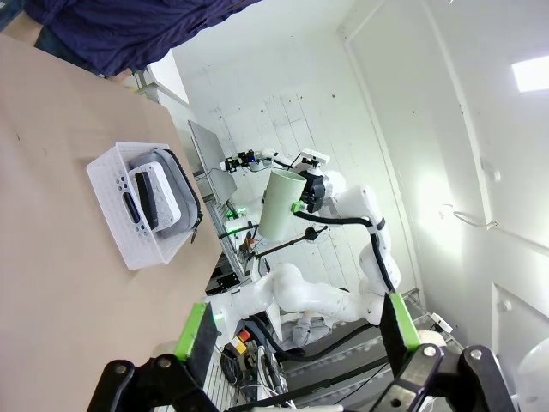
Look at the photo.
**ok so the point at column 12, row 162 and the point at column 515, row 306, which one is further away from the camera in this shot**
The point at column 515, row 306.

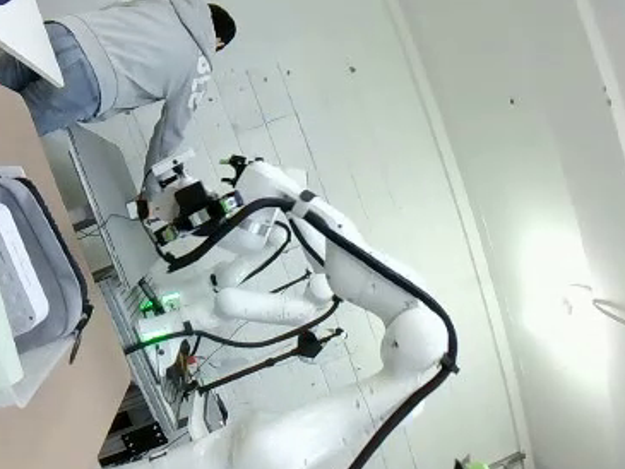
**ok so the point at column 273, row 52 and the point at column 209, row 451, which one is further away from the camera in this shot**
The point at column 273, row 52.

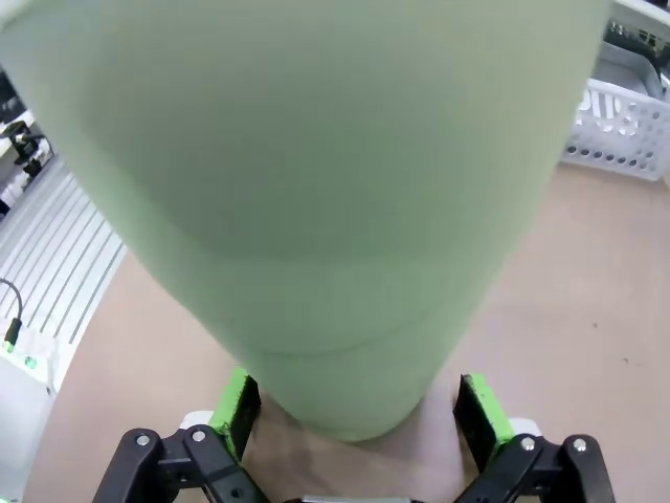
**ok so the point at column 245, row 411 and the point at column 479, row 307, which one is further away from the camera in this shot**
The point at column 479, row 307.

